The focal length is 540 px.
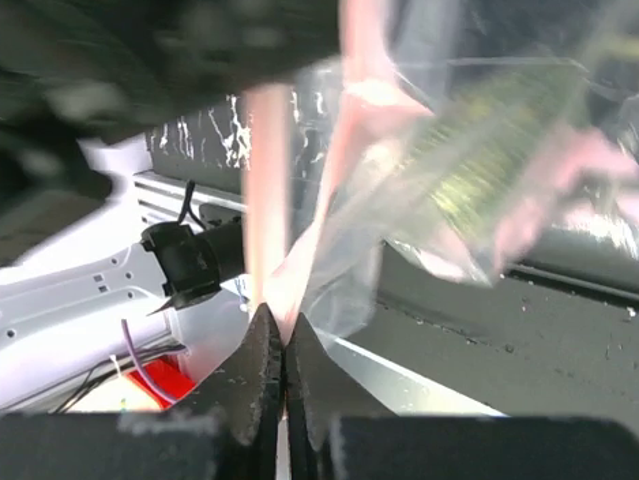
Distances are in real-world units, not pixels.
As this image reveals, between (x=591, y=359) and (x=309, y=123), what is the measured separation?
0.295 meters

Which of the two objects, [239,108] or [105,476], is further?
[239,108]

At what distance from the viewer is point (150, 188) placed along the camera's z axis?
805 millimetres

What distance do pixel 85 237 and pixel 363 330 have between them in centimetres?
49.9

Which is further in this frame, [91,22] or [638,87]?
[638,87]

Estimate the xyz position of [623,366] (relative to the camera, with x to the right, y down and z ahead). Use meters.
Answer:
(0.195, 0.081, 0.349)

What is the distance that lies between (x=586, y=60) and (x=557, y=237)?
11.3 centimetres

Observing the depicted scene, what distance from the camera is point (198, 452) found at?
32 mm

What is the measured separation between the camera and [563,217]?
0.353 meters

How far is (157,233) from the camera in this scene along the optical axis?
53.2 cm

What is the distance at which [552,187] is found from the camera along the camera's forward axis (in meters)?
0.333

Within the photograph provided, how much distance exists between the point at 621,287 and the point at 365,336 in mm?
244

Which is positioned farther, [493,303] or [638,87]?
[493,303]

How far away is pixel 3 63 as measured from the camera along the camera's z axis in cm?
14.0

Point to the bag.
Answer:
(491, 153)

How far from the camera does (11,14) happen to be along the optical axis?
0.131 meters

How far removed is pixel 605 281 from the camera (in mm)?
350

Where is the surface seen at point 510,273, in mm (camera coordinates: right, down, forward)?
(139, 25, 396)
